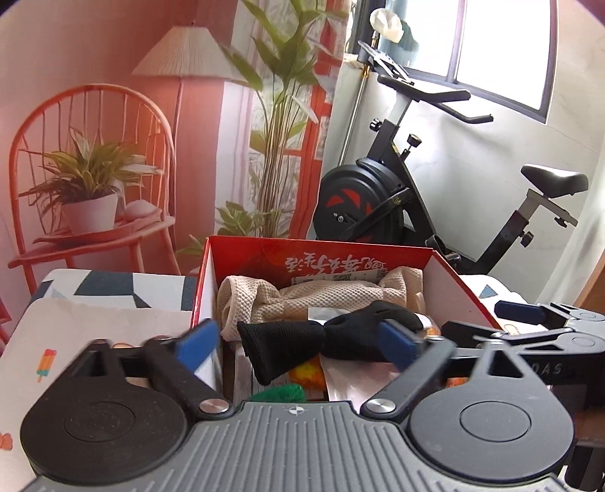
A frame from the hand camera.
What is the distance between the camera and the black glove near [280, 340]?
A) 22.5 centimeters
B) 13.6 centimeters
A
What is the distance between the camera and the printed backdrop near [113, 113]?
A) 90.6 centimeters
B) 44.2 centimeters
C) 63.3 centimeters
B
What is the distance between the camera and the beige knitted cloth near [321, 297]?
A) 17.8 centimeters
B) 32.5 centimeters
B
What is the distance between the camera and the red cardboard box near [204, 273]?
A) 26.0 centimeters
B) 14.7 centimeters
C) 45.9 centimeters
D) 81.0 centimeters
A
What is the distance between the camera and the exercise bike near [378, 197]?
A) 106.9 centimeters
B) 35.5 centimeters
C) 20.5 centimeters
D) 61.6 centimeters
A
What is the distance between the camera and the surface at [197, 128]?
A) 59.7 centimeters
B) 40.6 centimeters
A
